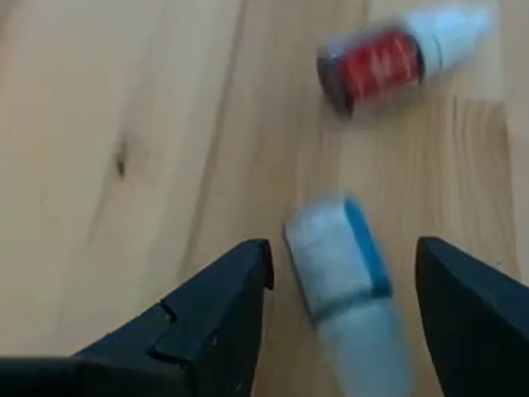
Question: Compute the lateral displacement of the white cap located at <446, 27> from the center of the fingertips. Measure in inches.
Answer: Right 1.2 inches

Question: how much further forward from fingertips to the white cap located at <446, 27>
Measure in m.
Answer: 0.044 metres

